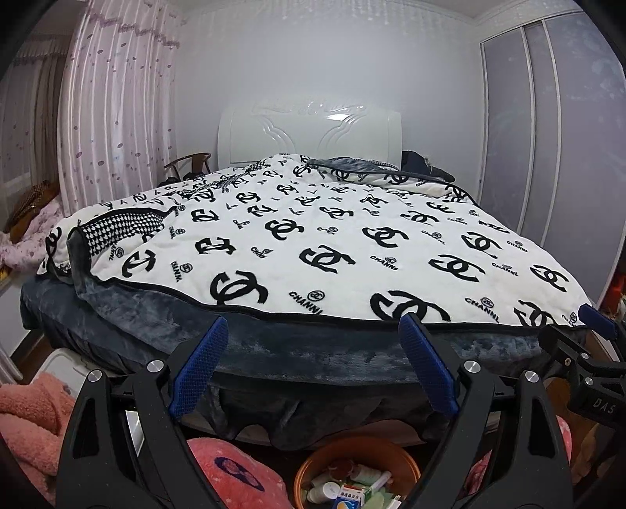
(1) Estimate the camera's range to the point at (329, 272). Use mm. Digits only.
Solution: 430
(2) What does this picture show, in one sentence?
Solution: A bedroom seen past black gripper jaws with blue pads, with a large bed under a black-and-white patterned cover, pink curtains on the left, a grey sliding wardrobe on the right, and an orange bin of small items on the floor in front.
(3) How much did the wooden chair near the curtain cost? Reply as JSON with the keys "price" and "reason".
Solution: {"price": null, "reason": "The photo doesn't show what the chair cost, so I can't tell."}
(4) Between the bed located at (274, 352) and the blanket located at (333, 243), what's closest to the camera?
Solution: bed
